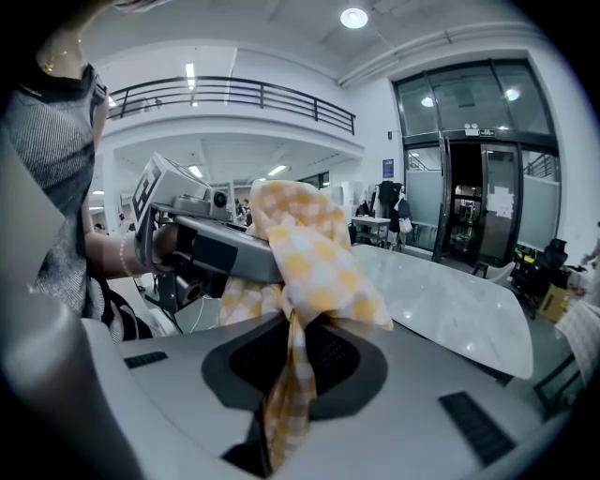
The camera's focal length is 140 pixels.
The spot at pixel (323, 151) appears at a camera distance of 325.3 centimeters.
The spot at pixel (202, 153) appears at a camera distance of 240.8 centimeters.
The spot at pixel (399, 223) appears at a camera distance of 252.5 centimeters.
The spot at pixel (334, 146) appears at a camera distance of 284.3 centimeters.
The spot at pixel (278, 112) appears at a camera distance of 209.6 centimeters.
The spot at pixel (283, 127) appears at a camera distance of 225.8 centimeters.
